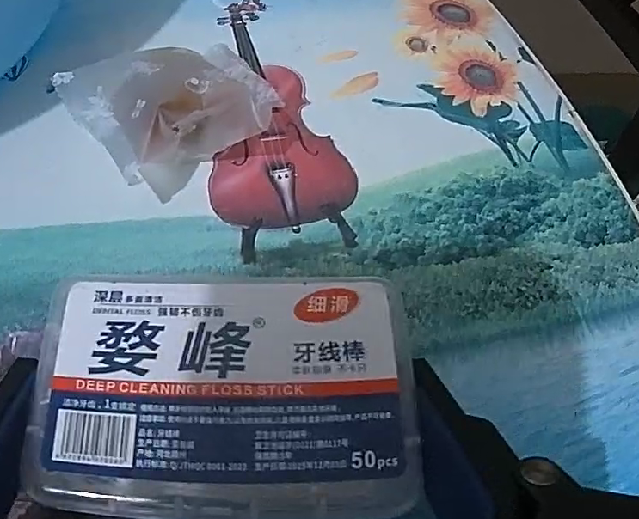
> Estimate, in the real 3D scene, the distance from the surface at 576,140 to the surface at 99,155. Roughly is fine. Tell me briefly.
Straight line: 177 millimetres.
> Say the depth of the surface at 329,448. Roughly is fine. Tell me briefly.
Somewhere near 95 millimetres.
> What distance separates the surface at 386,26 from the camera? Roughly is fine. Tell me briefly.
About 214 millimetres.
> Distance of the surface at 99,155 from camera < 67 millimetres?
no
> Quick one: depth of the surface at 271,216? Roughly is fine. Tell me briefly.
The depth is 155 millimetres.
